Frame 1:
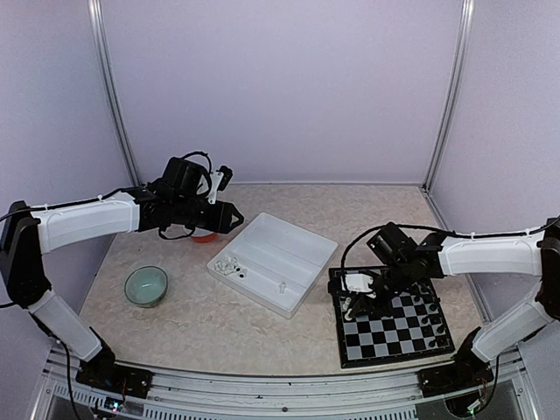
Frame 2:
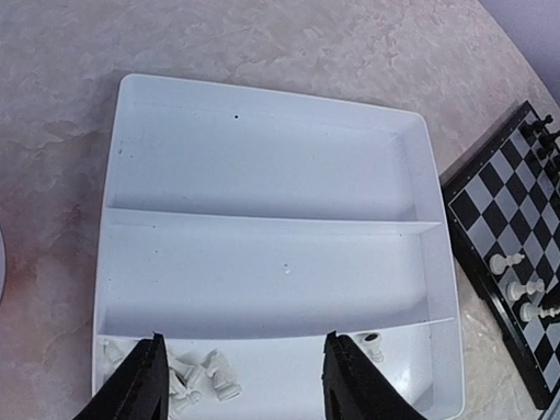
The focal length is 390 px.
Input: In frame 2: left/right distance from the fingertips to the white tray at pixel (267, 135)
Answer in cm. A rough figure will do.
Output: 2 to the right
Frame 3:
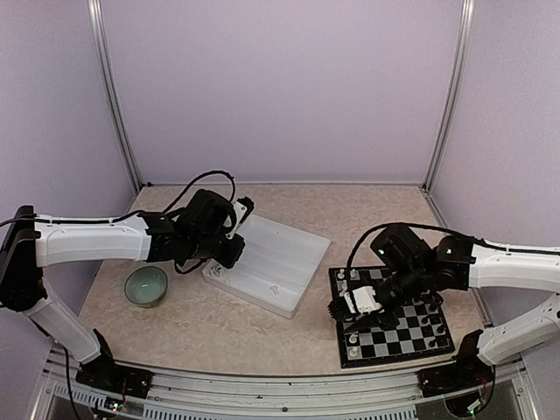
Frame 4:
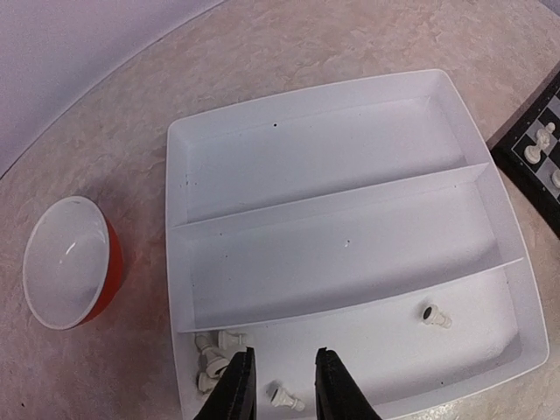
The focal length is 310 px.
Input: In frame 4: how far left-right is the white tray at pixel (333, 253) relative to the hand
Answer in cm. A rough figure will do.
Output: 4 to the right
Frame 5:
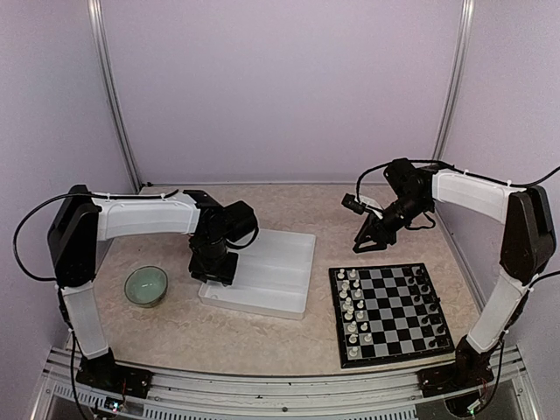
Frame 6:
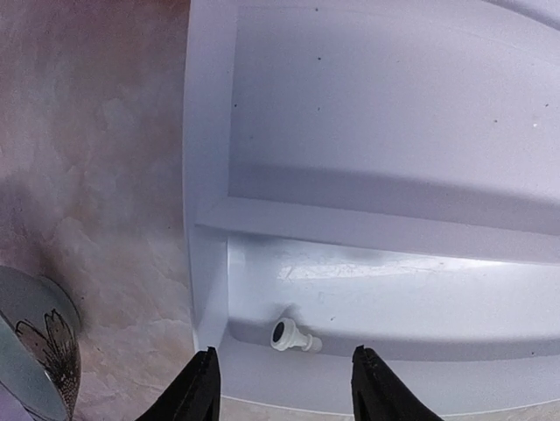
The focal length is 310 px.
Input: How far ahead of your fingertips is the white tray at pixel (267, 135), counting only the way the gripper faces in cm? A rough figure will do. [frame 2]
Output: 24
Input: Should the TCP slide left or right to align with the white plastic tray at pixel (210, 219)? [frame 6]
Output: left
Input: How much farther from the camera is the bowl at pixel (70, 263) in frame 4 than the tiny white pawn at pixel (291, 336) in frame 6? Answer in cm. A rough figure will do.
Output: 12
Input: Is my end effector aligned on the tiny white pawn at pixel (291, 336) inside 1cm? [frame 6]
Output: no
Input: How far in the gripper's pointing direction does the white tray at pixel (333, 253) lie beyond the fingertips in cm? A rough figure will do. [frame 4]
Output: 13
